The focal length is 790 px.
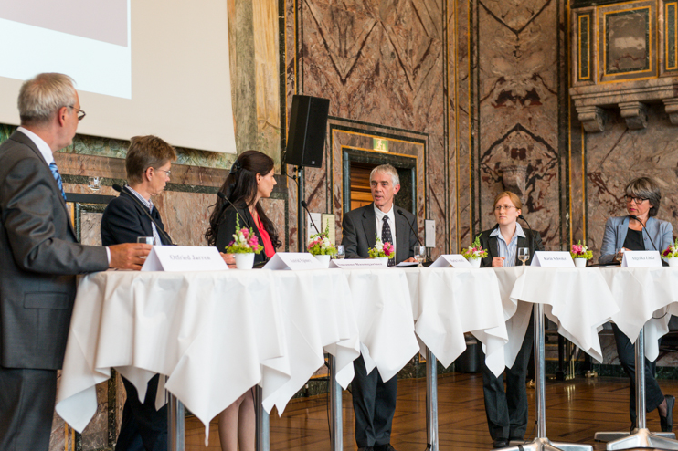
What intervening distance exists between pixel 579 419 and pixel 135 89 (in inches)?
151

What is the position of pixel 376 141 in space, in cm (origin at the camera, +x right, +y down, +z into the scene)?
(38, -85, 793)

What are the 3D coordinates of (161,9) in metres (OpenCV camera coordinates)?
(-1.28, -1.56, 5.65)

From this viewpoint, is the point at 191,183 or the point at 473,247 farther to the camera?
the point at 191,183

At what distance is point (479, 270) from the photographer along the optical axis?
3615 mm

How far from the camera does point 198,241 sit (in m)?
5.94

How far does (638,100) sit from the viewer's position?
318 inches

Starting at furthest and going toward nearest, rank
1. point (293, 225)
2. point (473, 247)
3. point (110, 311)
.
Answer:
1. point (293, 225)
2. point (473, 247)
3. point (110, 311)

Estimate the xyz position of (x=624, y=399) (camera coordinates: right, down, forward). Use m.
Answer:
(2.35, 1.43, 6.50)

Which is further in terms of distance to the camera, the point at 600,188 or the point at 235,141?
the point at 600,188

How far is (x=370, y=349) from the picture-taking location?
10.4ft

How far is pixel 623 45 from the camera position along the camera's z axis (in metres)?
8.13

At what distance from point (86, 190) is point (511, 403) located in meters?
2.89

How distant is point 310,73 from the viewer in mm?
7155

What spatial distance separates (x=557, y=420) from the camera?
549 centimetres

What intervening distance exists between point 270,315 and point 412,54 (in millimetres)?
6450

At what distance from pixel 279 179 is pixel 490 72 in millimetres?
3597

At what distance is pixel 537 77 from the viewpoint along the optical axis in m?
8.96

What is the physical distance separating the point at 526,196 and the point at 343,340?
21.3 ft

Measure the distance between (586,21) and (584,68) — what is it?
19.5 inches

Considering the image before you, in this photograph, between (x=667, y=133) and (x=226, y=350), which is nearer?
(x=226, y=350)

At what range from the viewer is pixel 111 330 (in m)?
2.35

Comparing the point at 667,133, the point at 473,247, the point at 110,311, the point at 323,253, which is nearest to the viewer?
the point at 110,311
